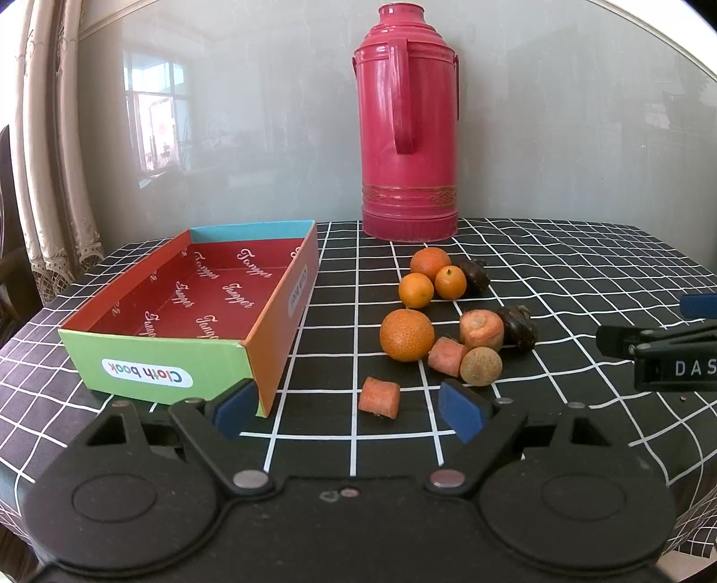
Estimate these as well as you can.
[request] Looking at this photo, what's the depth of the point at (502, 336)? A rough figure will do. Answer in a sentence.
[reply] Seen from the camera, the point at (502, 336) lies at a depth of 22 cm.
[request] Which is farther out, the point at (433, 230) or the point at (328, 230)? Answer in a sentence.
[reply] Of the point at (433, 230) and the point at (328, 230), the one sitting further away is the point at (328, 230).
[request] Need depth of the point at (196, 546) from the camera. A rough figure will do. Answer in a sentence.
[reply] In camera coordinates, the point at (196, 546) has a depth of 4 cm.
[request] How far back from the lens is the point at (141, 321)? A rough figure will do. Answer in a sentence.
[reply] The picture puts the point at (141, 321) at a depth of 28 cm.
